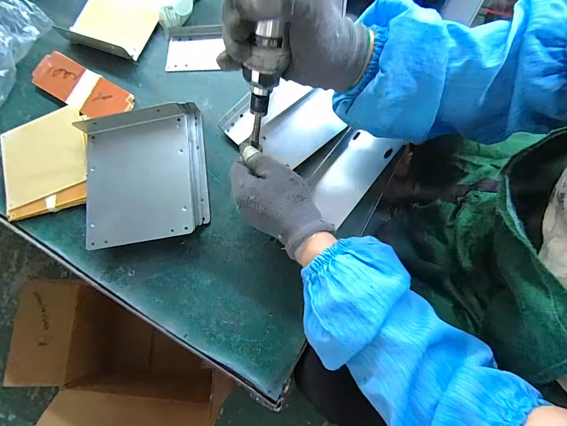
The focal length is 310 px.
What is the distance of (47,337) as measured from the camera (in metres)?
0.900

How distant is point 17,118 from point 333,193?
19.01 inches

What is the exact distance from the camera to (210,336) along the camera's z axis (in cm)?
36.4

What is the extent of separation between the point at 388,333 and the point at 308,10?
24.7cm

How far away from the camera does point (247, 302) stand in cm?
37.0

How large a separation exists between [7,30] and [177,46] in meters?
0.243

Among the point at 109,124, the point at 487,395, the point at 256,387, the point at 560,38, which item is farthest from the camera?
the point at 109,124

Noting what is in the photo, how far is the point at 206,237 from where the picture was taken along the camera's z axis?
0.392m

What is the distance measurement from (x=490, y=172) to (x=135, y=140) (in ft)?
1.690

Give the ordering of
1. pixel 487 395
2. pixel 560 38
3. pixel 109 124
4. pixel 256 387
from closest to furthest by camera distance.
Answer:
1. pixel 487 395
2. pixel 560 38
3. pixel 256 387
4. pixel 109 124

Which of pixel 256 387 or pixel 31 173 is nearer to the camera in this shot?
pixel 256 387

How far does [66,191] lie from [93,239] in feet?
0.311

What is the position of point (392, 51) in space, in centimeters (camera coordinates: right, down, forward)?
(8.5, -12.5, 23.8)

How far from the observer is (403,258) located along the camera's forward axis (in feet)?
1.605

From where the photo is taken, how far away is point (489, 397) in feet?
0.684

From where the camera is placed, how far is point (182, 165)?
0.386m

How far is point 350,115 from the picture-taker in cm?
29.8

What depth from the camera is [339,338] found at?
0.254 m

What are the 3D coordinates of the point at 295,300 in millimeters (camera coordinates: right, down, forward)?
(15, 104, 364)

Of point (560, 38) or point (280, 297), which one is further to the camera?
point (280, 297)

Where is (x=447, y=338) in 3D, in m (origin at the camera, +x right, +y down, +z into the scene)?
(0.136, 0.104, 0.253)

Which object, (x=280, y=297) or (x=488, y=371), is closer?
(x=488, y=371)

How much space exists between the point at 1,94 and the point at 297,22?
48.8 cm
